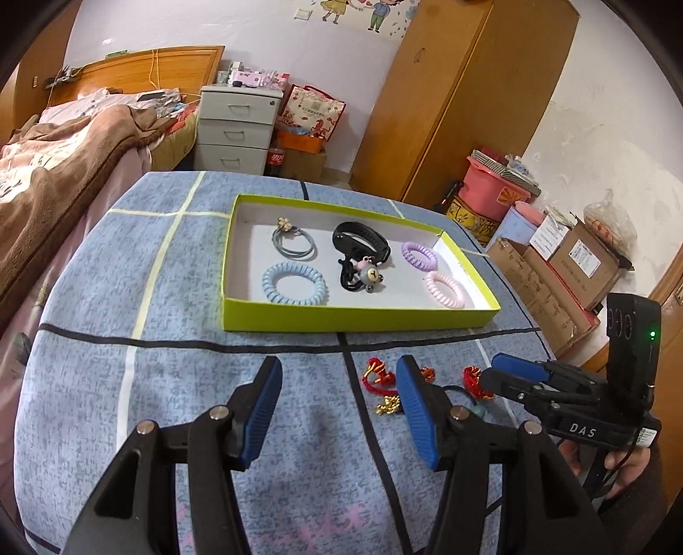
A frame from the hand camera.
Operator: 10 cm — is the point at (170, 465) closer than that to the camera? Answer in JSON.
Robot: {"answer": true}
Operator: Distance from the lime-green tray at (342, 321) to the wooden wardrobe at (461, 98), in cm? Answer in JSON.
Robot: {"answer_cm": 111}
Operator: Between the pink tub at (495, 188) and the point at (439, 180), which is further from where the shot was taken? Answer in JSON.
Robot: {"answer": "point at (439, 180)"}
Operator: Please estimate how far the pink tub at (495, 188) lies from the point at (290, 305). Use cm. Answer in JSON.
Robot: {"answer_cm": 109}
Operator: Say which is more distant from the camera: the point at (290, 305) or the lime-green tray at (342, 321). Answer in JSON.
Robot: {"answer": "lime-green tray at (342, 321)"}
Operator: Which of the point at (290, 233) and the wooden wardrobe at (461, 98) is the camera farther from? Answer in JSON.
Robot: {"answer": "wooden wardrobe at (461, 98)"}
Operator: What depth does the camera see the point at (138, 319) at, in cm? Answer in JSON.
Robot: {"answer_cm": 15}
